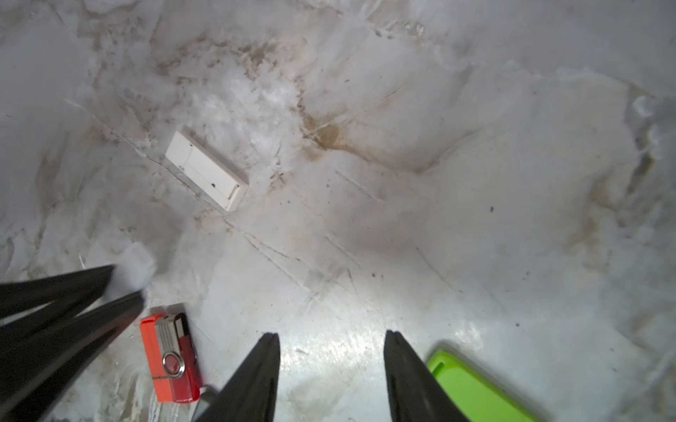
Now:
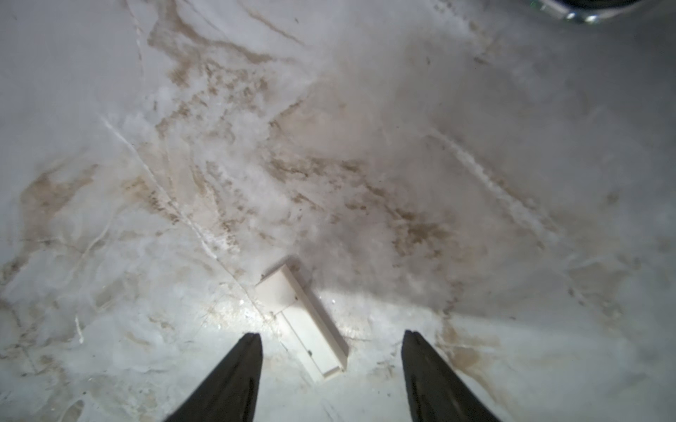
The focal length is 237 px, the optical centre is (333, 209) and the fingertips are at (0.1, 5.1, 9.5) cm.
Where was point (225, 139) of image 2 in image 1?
[129, 68]
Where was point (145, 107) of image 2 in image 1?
[84, 76]
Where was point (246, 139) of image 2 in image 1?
[140, 61]
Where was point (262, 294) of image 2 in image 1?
[171, 156]
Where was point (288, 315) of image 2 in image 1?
[190, 162]
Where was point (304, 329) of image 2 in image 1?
[204, 167]
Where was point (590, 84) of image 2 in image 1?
out of view
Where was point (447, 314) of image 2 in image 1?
[301, 107]
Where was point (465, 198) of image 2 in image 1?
[276, 10]
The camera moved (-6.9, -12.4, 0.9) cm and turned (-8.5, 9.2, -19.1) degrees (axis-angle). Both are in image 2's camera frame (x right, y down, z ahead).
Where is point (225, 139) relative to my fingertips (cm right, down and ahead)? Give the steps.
Same point in image 1: (129, 68)
Lens distortion: small
Without the rotation = (129, 68) rotated by (8.5, -9.2, 19.1) degrees = (101, -105)
Parallax in y = -105 - 139 = -244 px
Pixels from centre = -105 - 209 = -314 px
Depth = (focal length * move down - pixels from centre * move ahead) / parallax = (237 * (-12.4) - (-314) * 0.9) / (-244) = (-2938.8 - (-282.6)) / (-244) = -2656.2 / (-244) = 10.9 cm
Right of the camera ~ -4.9 cm
Down from the camera ~ -3.0 cm
From the fingertips = (right, down, depth) - fingertips = (-4.9, -3.0, 10.9) - (0.1, 5.1, 9.5) = (-5.0, -8.1, 1.4) cm
Between the fingers? no
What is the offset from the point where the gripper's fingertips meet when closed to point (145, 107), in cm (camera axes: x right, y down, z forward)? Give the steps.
Same point in image 1: (84, 76)
Lens distortion: small
Without the rotation = (84, 76) rotated by (8.5, -9.2, 19.1) degrees = (29, -128)
Parallax in y = -128 - 107 = -235 px
Pixels from centre = -128 - 209 = -337 px
Depth = (focal length * move down - pixels from centre * move ahead) / parallax = (237 * (-12.4) - (-337) * 0.9) / (-235) = (-2938.8 - (-303.3)) / (-235) = -2635.5 / (-235) = 11.2 cm
Right of the camera ~ -8.9 cm
Down from the camera ~ -4.5 cm
From the fingertips = (right, down, depth) - fingertips = (-8.9, -4.5, 11.2) - (0.1, 5.1, 9.5) = (-9.0, -9.6, 1.7) cm
Between the fingers? no
